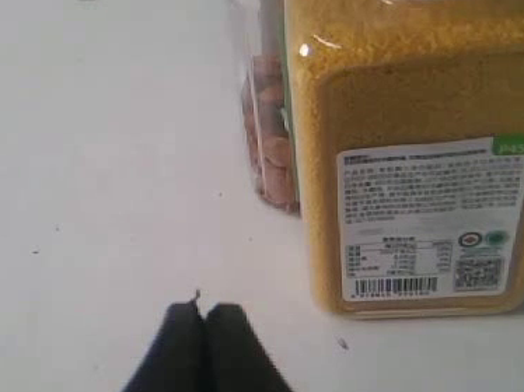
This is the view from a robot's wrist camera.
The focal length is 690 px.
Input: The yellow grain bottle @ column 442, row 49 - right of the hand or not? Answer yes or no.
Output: yes
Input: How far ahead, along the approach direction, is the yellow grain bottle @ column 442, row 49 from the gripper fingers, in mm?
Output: ~79 mm
